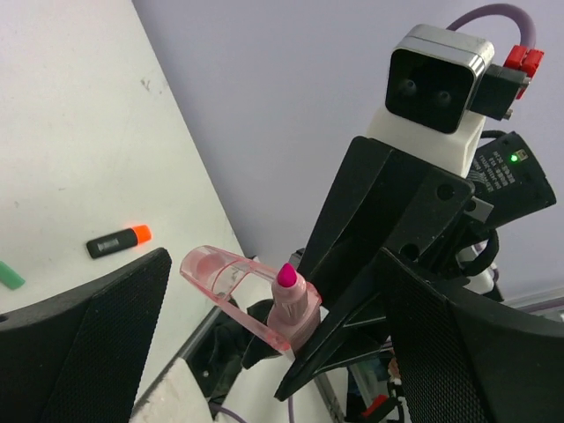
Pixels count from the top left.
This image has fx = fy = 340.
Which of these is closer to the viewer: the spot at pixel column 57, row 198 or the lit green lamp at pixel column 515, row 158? the lit green lamp at pixel column 515, row 158
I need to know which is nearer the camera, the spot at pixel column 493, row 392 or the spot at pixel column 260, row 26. the spot at pixel column 493, row 392
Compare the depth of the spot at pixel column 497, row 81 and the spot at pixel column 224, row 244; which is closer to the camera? the spot at pixel column 497, row 81
